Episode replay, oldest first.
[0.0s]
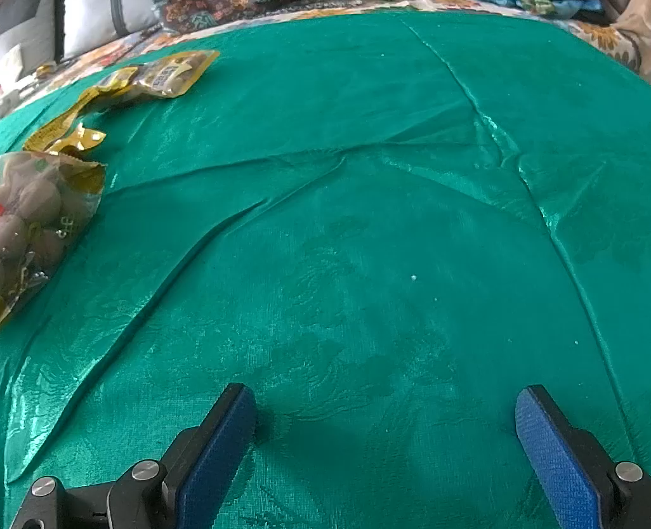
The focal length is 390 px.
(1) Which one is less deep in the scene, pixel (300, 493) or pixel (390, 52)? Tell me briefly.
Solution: Pixel (300, 493) sits closer.
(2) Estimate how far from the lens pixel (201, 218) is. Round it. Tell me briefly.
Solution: Maybe 19 cm.
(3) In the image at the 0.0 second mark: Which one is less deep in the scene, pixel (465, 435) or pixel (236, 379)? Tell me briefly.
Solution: The closer one is pixel (465, 435).
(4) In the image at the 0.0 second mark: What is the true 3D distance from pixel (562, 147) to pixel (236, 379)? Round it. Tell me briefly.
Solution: Approximately 22 cm.
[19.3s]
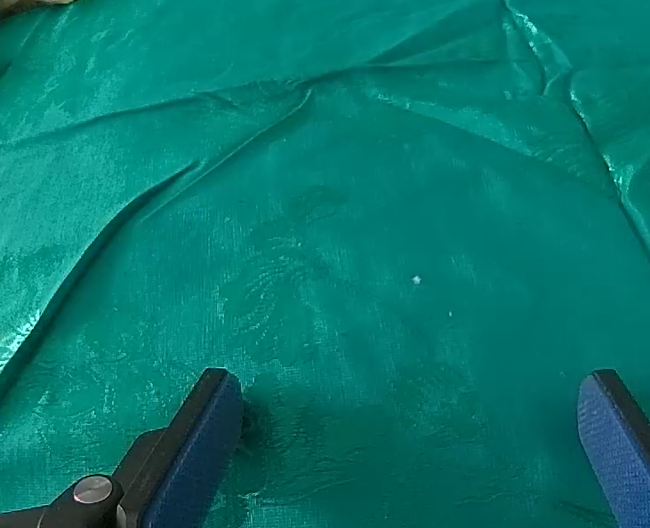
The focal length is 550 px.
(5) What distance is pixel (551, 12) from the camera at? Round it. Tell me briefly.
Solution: Maybe 22 cm.
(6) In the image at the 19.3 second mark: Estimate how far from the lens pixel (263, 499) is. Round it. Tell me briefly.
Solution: Roughly 12 cm.
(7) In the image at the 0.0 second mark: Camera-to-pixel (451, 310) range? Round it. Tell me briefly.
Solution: Around 14 cm.
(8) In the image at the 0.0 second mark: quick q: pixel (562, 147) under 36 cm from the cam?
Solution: Yep.
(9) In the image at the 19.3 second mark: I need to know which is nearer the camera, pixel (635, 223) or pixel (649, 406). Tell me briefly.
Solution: Pixel (649, 406) is nearer the lens.
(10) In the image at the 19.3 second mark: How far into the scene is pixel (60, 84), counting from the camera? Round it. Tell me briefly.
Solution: 23 cm from the camera.
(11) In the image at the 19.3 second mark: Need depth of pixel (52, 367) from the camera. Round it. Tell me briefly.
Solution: About 14 cm.
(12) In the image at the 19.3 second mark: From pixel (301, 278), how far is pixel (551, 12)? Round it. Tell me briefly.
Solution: Estimated: 17 cm.
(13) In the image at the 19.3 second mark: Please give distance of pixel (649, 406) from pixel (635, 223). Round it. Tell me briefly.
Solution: Estimated: 6 cm.
